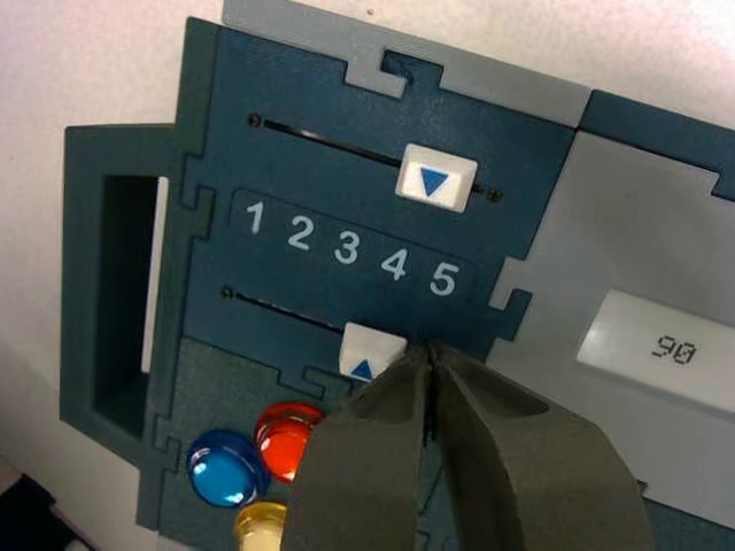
| the display depth value | 134 mm |
| red button (x, y) | column 288, row 439 |
